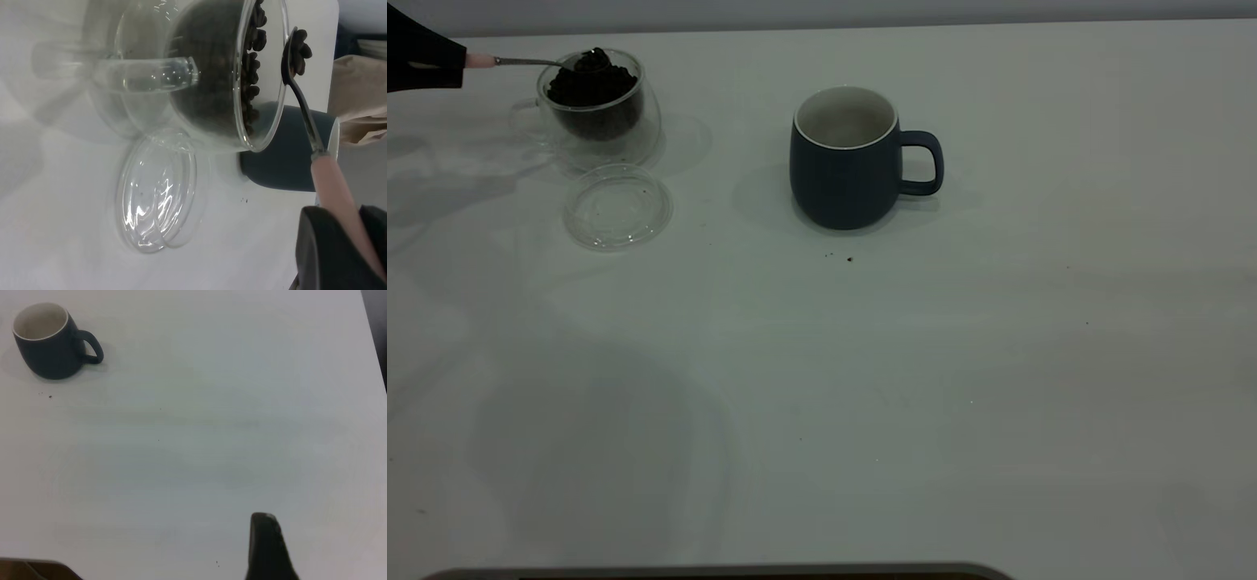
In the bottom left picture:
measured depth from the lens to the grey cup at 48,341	0.520 m
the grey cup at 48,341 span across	0.090 m
